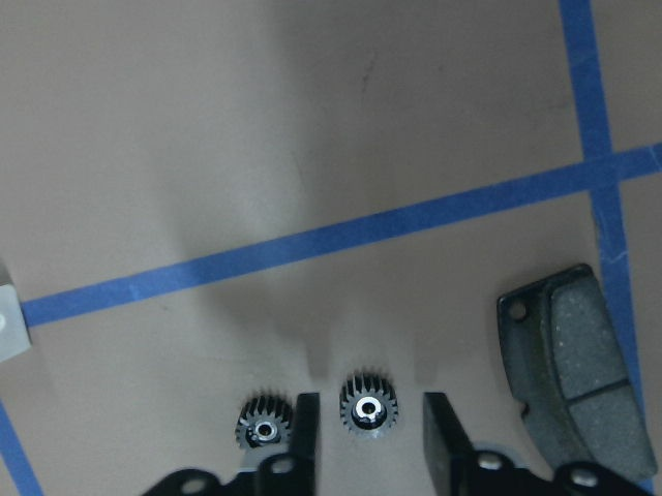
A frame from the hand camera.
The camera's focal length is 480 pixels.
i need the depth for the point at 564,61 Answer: From the viewpoint of this photo, the point at 564,61 is 15.8 cm away.
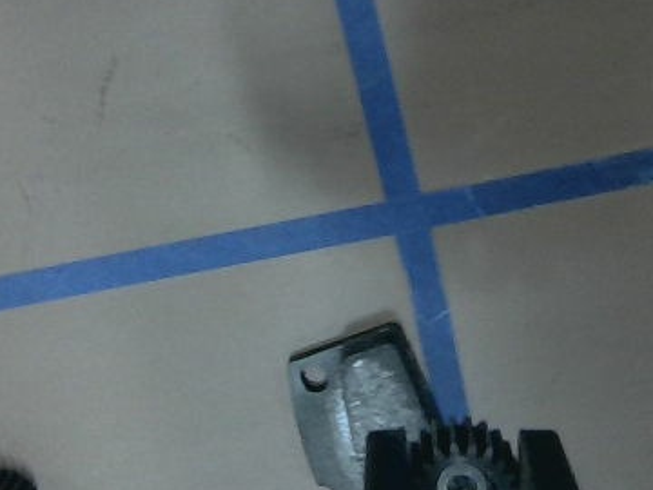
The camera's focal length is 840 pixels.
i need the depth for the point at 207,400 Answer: From the viewpoint of this photo, the point at 207,400 is 25.3 cm away.
